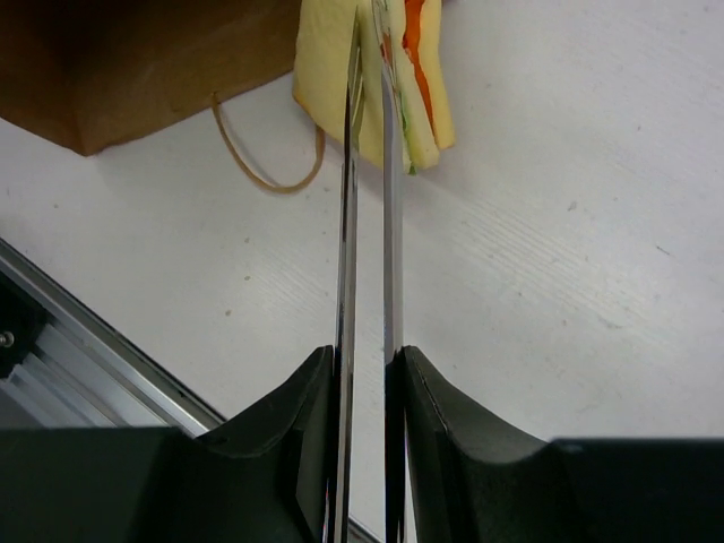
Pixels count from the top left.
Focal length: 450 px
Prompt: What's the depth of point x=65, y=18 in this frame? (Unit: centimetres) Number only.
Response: 36.3

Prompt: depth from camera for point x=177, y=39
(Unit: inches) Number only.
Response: 13.5

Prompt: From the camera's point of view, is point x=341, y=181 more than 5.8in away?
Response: Yes.

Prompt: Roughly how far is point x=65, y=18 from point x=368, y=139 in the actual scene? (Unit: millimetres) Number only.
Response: 310

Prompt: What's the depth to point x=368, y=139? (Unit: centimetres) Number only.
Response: 24.5

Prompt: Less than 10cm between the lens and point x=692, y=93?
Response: No.

